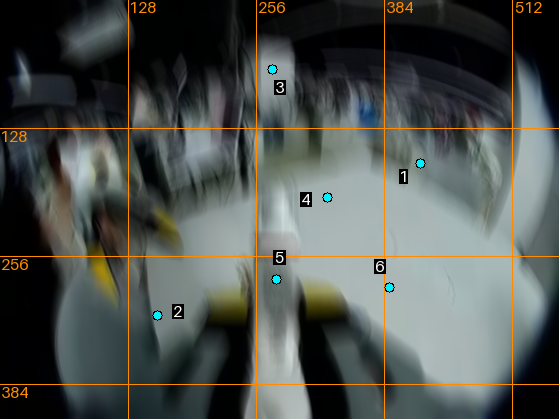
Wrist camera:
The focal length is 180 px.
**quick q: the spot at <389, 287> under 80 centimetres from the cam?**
yes

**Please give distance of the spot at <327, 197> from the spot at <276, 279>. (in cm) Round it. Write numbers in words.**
fifty-five centimetres

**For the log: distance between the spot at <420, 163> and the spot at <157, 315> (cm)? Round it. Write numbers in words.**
two hundred thirty-eight centimetres

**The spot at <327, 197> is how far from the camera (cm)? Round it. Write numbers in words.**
sixty-two centimetres

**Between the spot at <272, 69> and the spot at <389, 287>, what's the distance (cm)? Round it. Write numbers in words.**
four hundred sixty-two centimetres

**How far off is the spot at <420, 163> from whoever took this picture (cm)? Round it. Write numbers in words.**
one hundred fifty-seven centimetres

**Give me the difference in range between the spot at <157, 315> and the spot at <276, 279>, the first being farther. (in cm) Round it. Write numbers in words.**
sixteen centimetres

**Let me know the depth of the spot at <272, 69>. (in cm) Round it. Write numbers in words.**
three hundred thirty-eight centimetres

